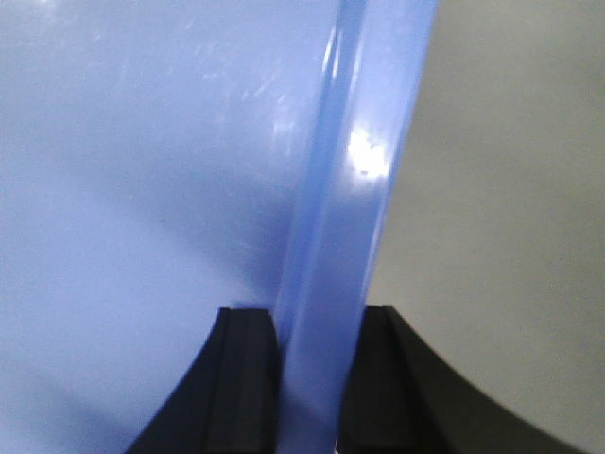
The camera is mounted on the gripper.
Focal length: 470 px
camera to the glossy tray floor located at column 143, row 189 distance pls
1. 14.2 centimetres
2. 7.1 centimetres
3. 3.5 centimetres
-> 1
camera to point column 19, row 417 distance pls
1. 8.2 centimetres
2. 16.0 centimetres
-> 2
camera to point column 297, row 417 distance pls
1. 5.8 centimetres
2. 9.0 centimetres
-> 2
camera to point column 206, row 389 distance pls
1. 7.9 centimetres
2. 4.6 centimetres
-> 1
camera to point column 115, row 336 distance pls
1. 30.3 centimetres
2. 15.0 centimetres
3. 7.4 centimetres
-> 2
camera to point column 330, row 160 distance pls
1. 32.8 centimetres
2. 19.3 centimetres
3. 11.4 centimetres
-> 3
